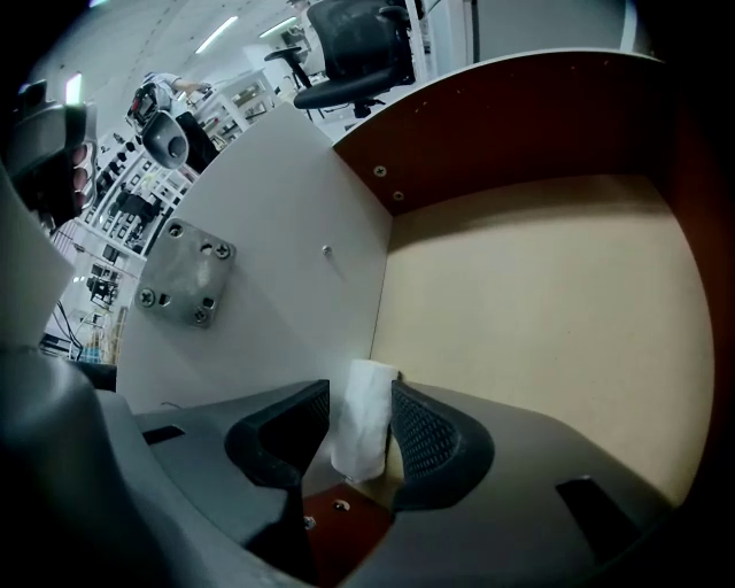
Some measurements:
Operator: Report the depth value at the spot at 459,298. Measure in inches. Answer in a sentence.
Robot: The depth is 4.5in.
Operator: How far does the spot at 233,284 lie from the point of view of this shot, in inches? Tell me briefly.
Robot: Around 2.8in.
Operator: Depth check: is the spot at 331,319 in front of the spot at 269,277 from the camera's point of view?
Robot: no
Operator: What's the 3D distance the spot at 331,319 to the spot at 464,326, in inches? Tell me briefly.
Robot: Close to 3.5in.
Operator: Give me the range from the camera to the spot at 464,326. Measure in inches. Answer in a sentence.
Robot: It's about 4.2in away.
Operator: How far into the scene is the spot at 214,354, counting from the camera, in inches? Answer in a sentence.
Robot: I'd estimate 2.4in.
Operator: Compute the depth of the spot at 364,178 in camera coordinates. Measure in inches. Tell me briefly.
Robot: 5.7in or so.
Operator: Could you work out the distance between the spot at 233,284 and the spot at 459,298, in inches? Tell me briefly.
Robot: Around 5.4in, point to point.
